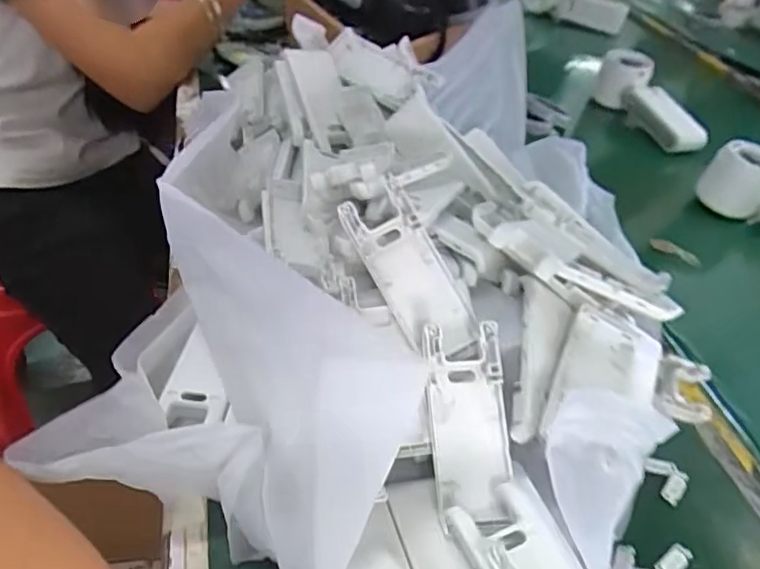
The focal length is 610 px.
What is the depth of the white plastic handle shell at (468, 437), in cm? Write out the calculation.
Endpoints: (480, 324), (502, 523)
True span ≈ 10.2 cm
Apparent span = √((502 − 480)² + (523 − 324)²) = 200 px
Distance = focal length × true span ÷ apparent span = 610 × 10.2 ÷ 200 = 31.1 cm
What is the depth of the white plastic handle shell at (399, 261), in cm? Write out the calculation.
Endpoints: (388, 191), (474, 341)
True span ≈ 9.6 cm
Apparent span = √((474 − 388)² + (341 − 191)²) = 173 px
Distance = focal length × true span ÷ apparent span = 610 × 9.6 ÷ 173 = 33.8 cm
